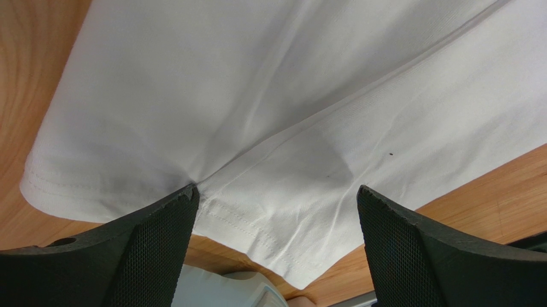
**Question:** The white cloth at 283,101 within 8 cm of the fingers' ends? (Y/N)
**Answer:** Y

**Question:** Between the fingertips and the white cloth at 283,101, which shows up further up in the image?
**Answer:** the white cloth at 283,101

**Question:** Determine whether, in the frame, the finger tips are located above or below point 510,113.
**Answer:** below

